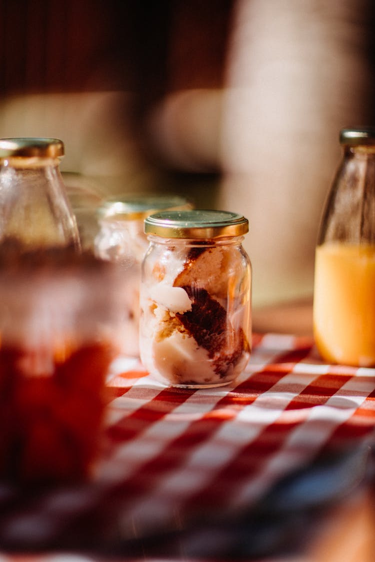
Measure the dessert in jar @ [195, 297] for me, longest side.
around 4.2 inches
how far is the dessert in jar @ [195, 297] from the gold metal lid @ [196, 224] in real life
around 1.7 inches
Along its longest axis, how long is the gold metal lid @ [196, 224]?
around 2.4 inches
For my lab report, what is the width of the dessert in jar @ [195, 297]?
around 2.6 inches
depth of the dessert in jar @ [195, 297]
around 24.2 inches
